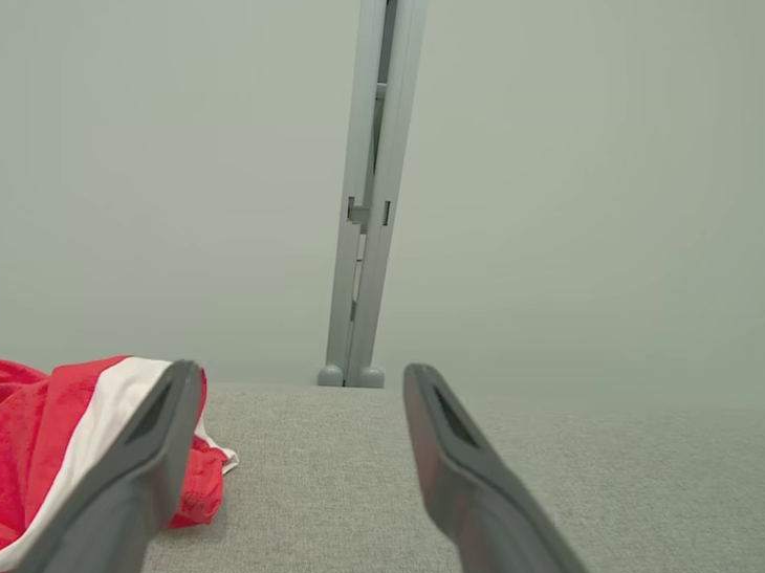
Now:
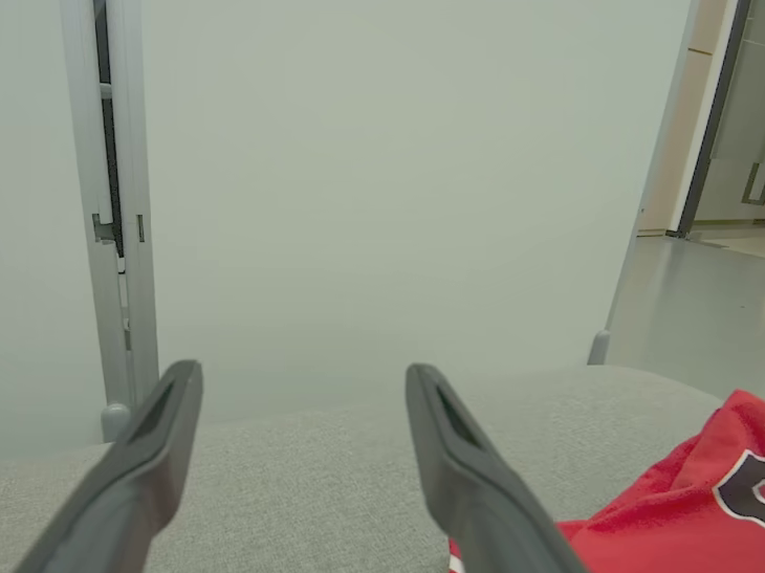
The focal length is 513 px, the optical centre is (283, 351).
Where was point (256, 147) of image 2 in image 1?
[507, 146]
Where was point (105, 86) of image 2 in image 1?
[381, 85]
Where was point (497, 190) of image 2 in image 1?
[760, 211]
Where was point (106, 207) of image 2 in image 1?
[361, 192]
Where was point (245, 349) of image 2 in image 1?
[456, 337]
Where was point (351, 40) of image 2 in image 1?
[624, 47]
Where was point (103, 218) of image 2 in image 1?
[356, 201]
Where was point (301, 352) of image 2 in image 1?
[509, 349]
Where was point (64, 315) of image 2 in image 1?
[307, 281]
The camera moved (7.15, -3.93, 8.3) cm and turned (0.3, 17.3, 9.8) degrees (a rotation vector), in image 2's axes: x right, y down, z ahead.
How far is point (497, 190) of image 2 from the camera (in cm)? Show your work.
Same point in image 1: (760, 211)
Lens distortion: too large to triangulate
Depth by eye: about 85.3 cm
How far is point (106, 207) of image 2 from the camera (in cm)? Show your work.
Same point in image 1: (361, 192)
Lens distortion: small
With the camera's turn undone = (361, 192) rotated by (-0.3, -17.3, -9.8) degrees = (177, 196)
Parallax in x = 177 - 106 = 71 px
Pixels from centre = 177 - 283 = -106 px
Depth = (focal length * move right - pixels from centre * move ahead) / parallax = (513 * 7.15 - (-106) * 8.3) / 71 = (3667.95 - (-879.8)) / 71 = 4547.75 / 71 = 64.1 cm
